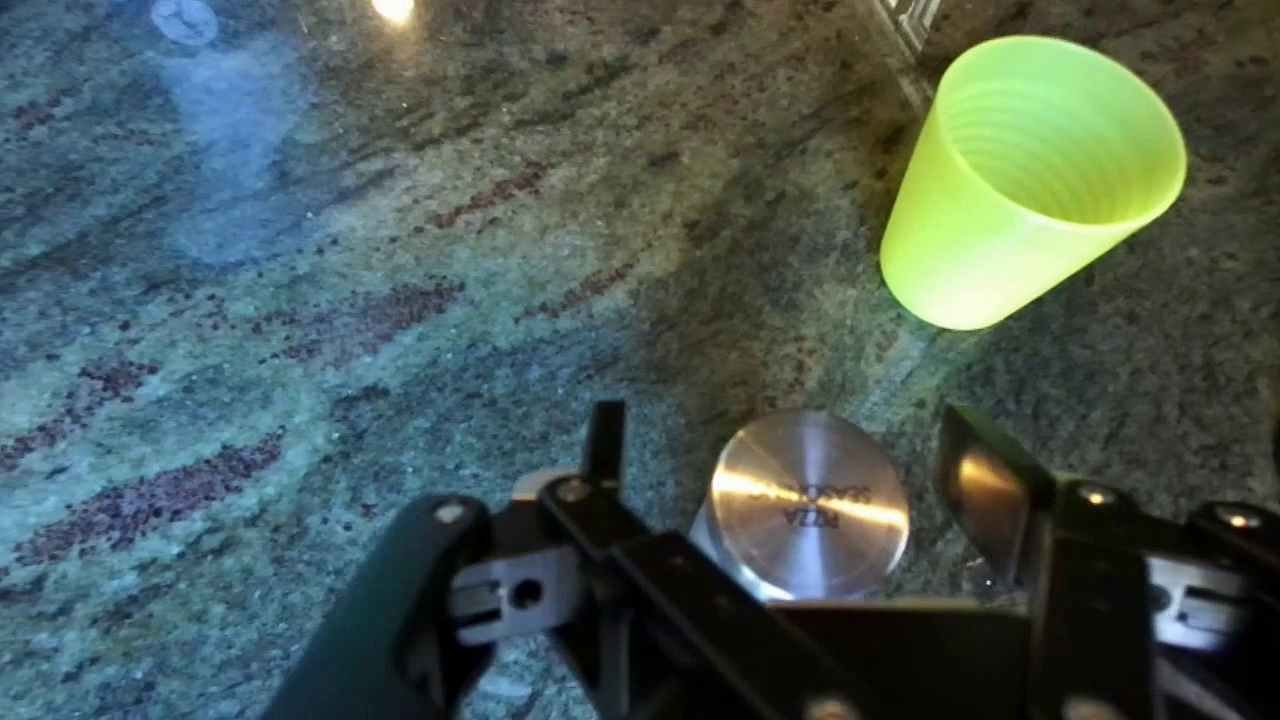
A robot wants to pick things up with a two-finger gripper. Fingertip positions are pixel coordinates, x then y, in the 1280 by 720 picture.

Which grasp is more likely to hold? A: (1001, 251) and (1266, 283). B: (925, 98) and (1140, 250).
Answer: B

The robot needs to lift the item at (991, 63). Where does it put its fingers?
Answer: [[899, 116], [1133, 263]]

